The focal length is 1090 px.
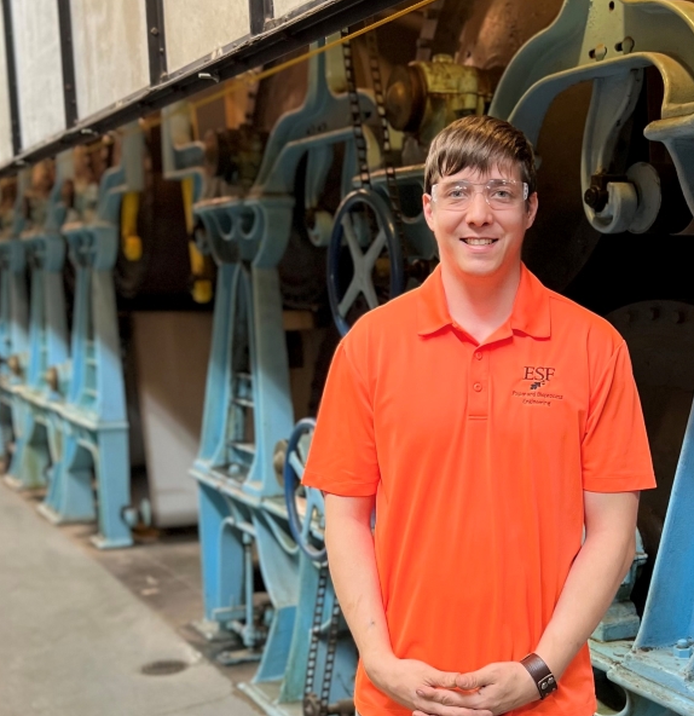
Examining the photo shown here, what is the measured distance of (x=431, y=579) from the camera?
159 centimetres

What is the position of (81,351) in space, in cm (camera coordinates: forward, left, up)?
(658, 159, 4)

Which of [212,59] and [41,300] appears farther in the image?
[41,300]

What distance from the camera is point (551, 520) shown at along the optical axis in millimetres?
1583

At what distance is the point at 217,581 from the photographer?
4.67m

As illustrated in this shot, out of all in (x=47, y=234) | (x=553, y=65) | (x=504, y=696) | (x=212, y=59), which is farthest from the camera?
(x=47, y=234)

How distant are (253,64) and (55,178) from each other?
4.57 meters

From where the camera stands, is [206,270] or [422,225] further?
[206,270]

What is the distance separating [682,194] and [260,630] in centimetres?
282

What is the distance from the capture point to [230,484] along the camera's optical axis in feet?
14.2

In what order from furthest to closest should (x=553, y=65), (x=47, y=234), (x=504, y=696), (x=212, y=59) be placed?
(x=47, y=234) → (x=212, y=59) → (x=553, y=65) → (x=504, y=696)

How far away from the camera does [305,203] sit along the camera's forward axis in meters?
4.13

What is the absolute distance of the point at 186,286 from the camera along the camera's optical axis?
22.1 feet

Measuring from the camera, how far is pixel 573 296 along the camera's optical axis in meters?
2.92

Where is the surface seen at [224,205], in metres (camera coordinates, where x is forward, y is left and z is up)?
(4.22, 0.47, 0.59)

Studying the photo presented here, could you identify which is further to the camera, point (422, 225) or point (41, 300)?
point (41, 300)

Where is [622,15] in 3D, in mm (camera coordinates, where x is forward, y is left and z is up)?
(2212, -559, 695)

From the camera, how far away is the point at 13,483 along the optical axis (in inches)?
319

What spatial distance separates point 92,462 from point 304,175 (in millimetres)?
3488

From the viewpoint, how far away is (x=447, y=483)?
158 cm

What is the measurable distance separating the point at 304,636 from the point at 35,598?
6.79ft

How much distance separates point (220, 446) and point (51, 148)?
1.58m

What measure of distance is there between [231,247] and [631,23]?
2405mm
